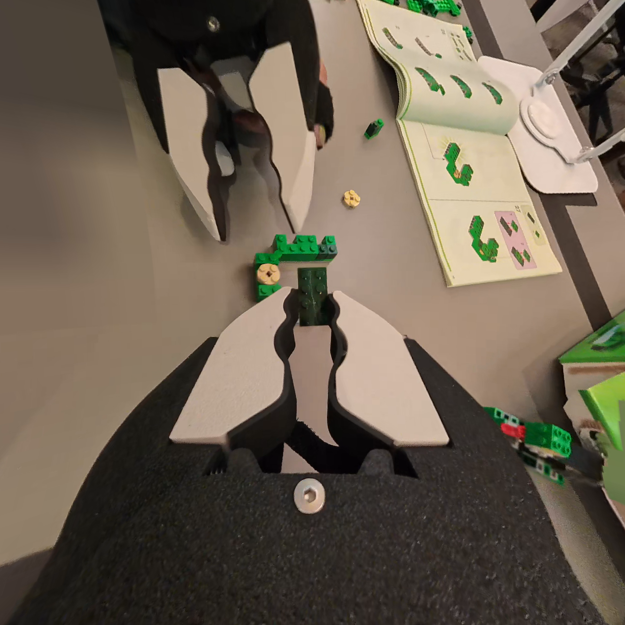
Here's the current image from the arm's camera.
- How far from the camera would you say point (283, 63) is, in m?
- 0.138 meters
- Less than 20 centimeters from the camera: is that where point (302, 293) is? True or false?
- True
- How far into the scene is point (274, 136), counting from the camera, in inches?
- 5.9 inches
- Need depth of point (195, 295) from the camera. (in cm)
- 18.5 centimeters
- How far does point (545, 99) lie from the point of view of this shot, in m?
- 0.407 meters
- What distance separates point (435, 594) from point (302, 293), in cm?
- 11.8 centimeters
